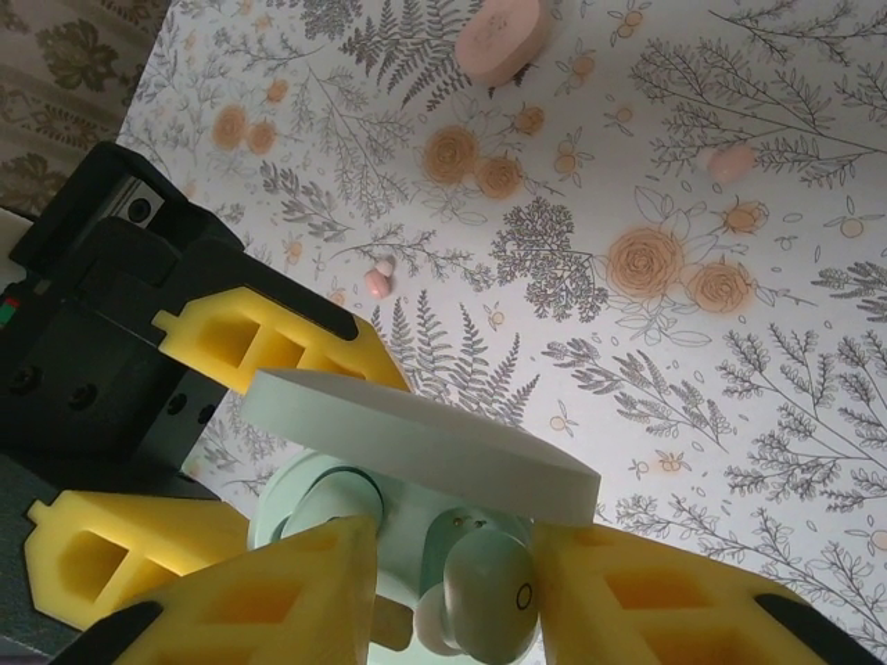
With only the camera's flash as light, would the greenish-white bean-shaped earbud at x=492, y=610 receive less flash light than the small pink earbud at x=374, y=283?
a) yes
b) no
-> b) no
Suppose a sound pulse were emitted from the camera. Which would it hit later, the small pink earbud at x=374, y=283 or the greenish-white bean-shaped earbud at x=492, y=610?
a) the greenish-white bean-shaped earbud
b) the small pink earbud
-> b) the small pink earbud
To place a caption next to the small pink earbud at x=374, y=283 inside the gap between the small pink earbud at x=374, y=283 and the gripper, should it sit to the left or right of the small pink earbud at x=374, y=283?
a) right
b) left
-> a) right
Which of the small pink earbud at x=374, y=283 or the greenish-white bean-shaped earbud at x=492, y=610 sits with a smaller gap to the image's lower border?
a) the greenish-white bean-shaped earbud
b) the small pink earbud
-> a) the greenish-white bean-shaped earbud
